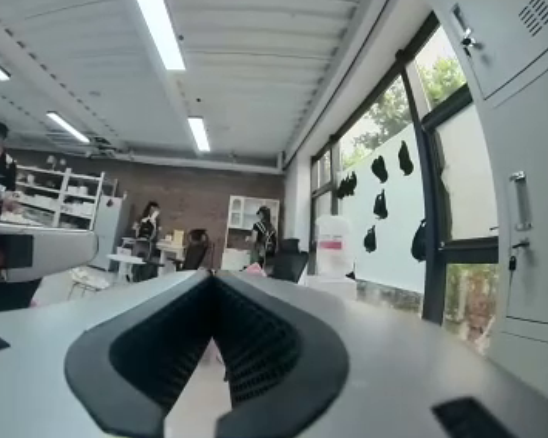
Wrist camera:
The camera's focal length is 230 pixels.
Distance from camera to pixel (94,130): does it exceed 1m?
yes
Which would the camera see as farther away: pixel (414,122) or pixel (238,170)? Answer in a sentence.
Of pixel (414,122) and pixel (238,170), the one farther from the camera is pixel (238,170).
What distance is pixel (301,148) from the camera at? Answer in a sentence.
From the viewpoint of this photo, pixel (301,148) is 3.80m away.
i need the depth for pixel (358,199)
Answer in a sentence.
From where the picture was taken, pixel (358,199) is about 2.54m away.
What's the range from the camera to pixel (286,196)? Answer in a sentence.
Pixel (286,196) is at a depth of 4.63m.
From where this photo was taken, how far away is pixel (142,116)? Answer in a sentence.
The estimated depth of pixel (142,116) from the camera is 3.04m.
